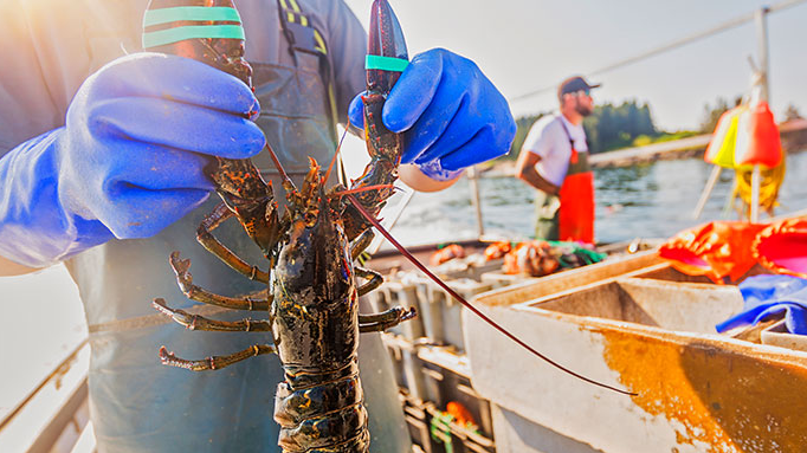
Query: Report the depth value at the fisherman at pixel (562, 167). Use a full sentence.
Result: The camera's distance to the fisherman at pixel (562, 167) comes out to 222 centimeters.
